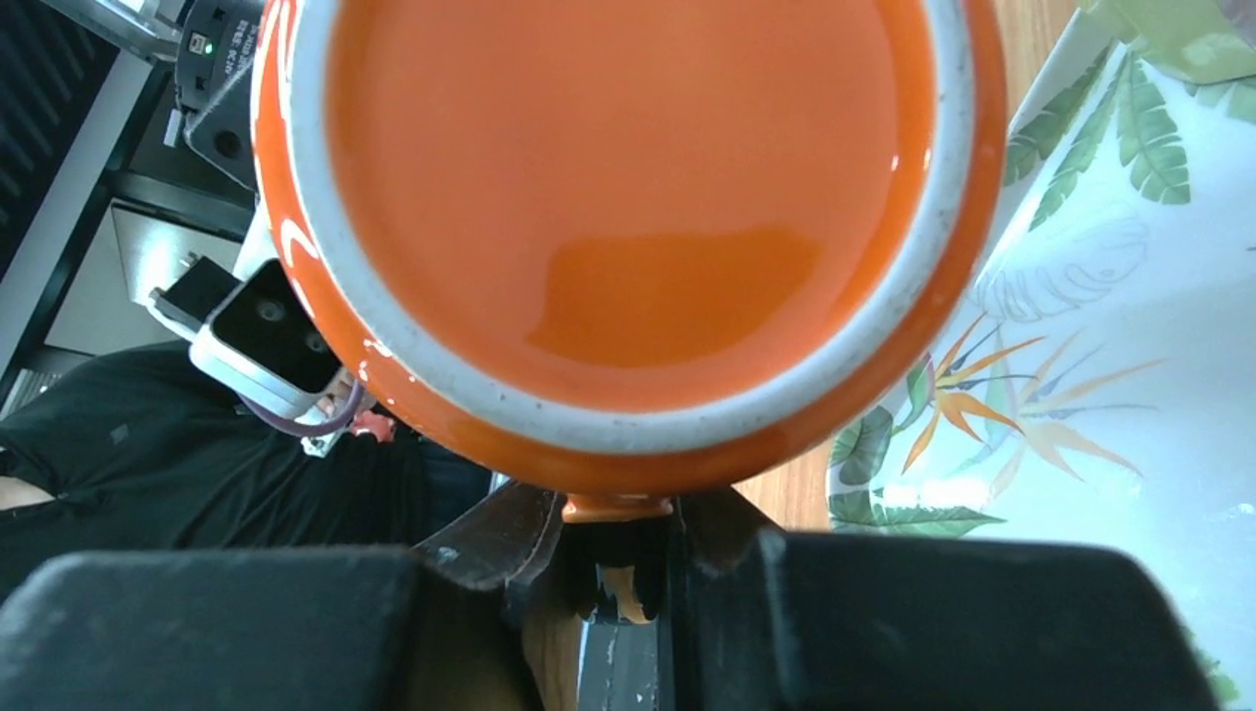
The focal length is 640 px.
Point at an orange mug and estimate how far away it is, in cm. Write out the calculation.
Pixel: (630, 208)
Edge pixels: (282, 259), (979, 259)
Span in pixels = 979 - 282 = 697 px
Real span ≈ 8.3 cm
Depth = focal length × real span / span in pixels = 640 × 8.3 / 697 = 7.6 cm
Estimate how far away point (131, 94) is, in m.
3.268
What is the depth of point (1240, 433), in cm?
17.5
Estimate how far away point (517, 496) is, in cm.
9.4
